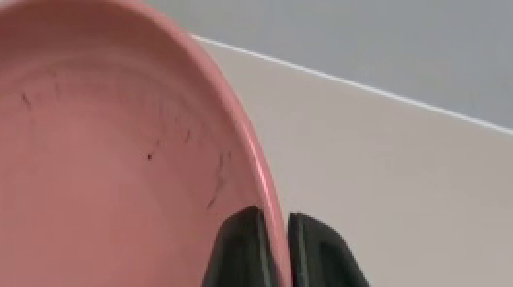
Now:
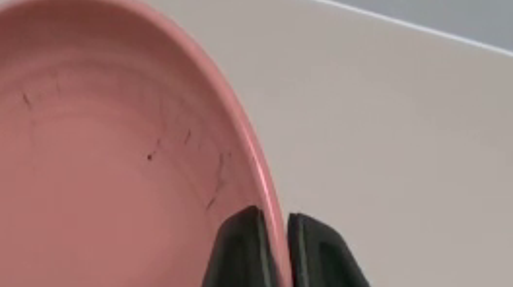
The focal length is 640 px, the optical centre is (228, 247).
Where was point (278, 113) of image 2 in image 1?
hidden
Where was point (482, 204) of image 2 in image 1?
[443, 260]
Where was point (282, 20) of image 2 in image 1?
[256, 84]
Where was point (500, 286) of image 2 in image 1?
out of view
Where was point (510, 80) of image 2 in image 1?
[468, 144]
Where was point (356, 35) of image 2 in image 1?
[325, 99]
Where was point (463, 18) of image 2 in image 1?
[424, 86]
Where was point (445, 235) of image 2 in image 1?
out of view
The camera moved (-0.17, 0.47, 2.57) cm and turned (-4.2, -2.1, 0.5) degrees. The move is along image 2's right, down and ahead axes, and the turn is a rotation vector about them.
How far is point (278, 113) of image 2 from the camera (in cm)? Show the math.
Match in image 1: hidden, so can't triangulate
Estimated depth ≈ 59.4 cm
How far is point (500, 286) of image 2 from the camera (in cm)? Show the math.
Match in image 1: out of view, so can't triangulate
Estimated depth ≈ 48.9 cm
